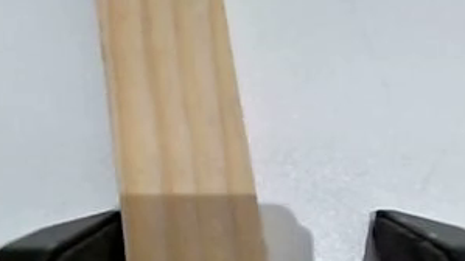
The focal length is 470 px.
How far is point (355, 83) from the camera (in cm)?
11.3
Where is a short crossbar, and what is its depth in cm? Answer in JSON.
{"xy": [167, 90], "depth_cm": 9.7}
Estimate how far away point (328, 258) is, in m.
0.10
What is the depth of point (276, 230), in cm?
10.5
